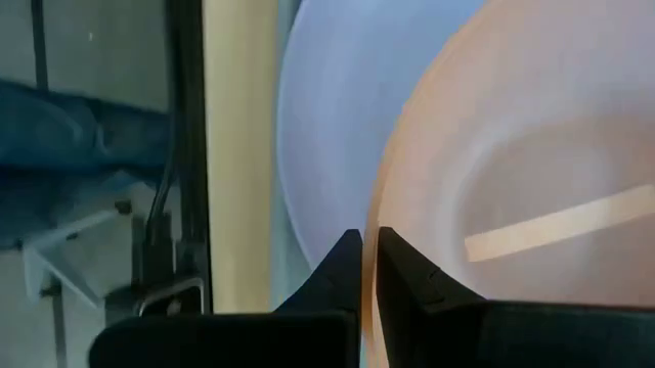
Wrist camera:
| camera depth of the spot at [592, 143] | 128 mm. |
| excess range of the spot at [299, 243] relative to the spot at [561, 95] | 50 mm. |
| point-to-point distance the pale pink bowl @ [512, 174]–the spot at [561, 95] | 34 mm. |
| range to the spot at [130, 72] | 1126 mm. |
